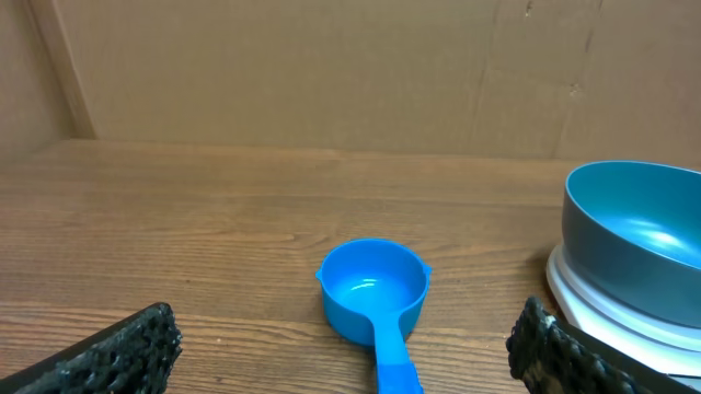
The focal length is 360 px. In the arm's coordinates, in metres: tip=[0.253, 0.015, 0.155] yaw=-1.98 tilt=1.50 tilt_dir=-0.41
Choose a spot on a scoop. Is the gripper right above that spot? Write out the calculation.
Scoop: pixel (374, 290)
Going straight down, the gripper lands: below the image
Error right in the image ≈ 0.025 m
Error up in the image ≈ 0.170 m
Image right, in the arm's axes = (cos(yaw), sin(yaw)) = (cos(-1.98), sin(-1.98)) = (-0.398, -0.917)
Image up, in the arm's axes = (-sin(yaw), cos(yaw)) = (0.917, -0.398)
Move = error right × image right + error up × image up = 0.025 × (-0.398, -0.917) + 0.170 × (0.917, -0.398) = (0.146, -0.091) m
Goal = tip + move = (0.253, 0.015) + (0.146, -0.091) = (0.399, -0.076) m
Length of the move = √(0.146² + (-0.091)²) = 0.172 m
Lined up (within 0.02 m)? 0.172 ≥ 0.02, so no
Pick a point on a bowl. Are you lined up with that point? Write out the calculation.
Bowl: pixel (642, 229)
Going straight down, the gripper lands: below the image
Error right in the image ≈ 0.289 m
Error up in the image ≈ 0.220 m
Image right, in the arm's axes = (cos(yaw), sin(yaw)) = (cos(-1.98), sin(-1.98)) = (-0.398, -0.917)
Image up, in the arm's axes = (-sin(yaw), cos(yaw)) = (0.917, -0.398)
Move = error right × image right + error up × image up = 0.289 × (-0.398, -0.917) + 0.220 × (0.917, -0.398) = (0.087, -0.353) m
Goal = tip + move = (0.253, 0.015) + (0.087, -0.353) = (0.340, -0.338) m
Length of the move = √(0.087² + (-0.353)²) = 0.364 m
Lined up (within 0.02 m)? 0.364 ≥ 0.02, so no
